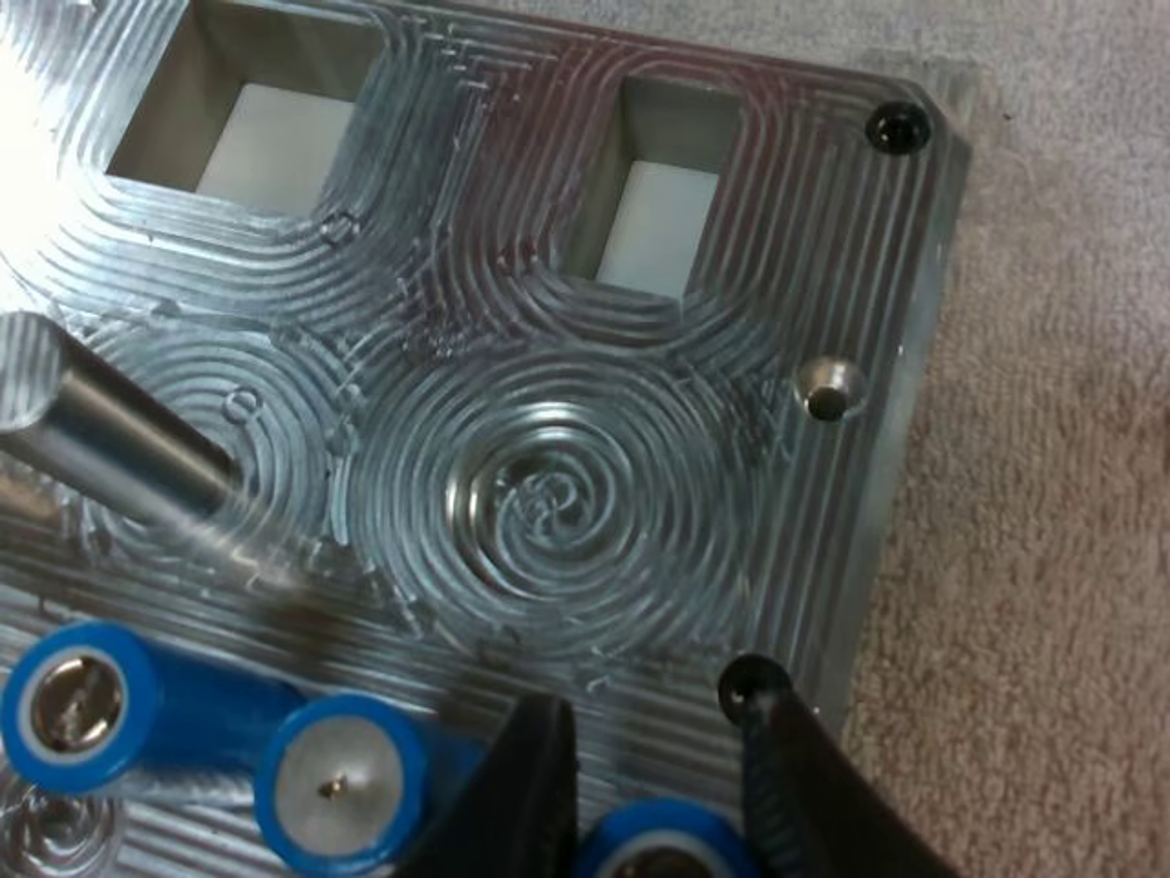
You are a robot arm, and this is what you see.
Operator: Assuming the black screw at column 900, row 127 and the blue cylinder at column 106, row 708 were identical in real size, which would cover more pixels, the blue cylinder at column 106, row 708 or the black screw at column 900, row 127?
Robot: the blue cylinder
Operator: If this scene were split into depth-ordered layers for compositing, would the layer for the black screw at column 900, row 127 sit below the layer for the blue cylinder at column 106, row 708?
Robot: yes
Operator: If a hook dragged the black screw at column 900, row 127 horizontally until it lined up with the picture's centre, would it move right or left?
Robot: left
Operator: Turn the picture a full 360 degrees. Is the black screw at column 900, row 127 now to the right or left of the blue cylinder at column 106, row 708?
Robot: right
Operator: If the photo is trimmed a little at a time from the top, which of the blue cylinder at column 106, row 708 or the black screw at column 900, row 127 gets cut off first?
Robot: the black screw
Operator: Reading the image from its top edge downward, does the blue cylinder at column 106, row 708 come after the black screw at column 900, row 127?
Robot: yes
